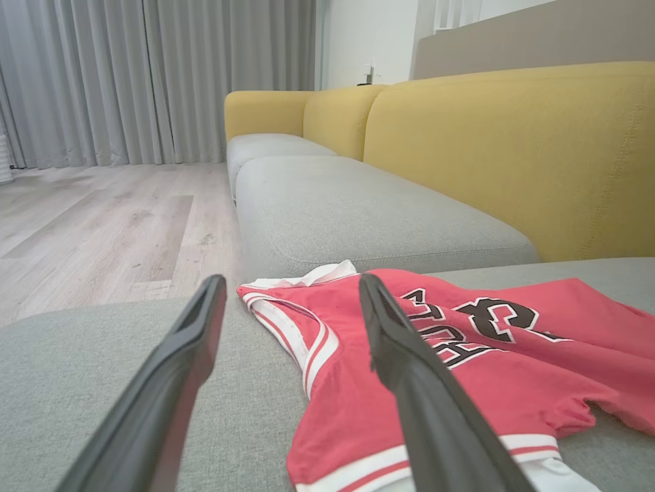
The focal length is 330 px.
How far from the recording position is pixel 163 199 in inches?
80.16

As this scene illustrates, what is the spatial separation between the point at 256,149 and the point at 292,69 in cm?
197.8

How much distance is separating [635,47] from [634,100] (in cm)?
38.7

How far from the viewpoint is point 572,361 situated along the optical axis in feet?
0.884

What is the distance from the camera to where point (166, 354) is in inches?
2.65

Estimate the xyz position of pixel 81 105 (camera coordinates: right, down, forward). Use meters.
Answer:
(-2.229, -1.286, 2.817)

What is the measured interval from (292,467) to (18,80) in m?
3.912

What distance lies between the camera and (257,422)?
215 millimetres

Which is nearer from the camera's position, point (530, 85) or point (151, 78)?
point (530, 85)

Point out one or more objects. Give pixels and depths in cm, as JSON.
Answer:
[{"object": "jersey", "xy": [537, 354], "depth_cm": 27.7}]

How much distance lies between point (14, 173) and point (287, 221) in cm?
330.5

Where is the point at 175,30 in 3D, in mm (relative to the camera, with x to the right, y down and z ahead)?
(-1350, -1922, 2871)

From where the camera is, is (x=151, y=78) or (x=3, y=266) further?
(x=151, y=78)

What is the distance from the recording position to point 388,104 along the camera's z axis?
1401 mm

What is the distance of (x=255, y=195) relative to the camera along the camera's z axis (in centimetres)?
95.7

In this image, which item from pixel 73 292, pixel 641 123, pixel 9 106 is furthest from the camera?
pixel 9 106

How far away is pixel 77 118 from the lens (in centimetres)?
282.5

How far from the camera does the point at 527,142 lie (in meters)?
0.788
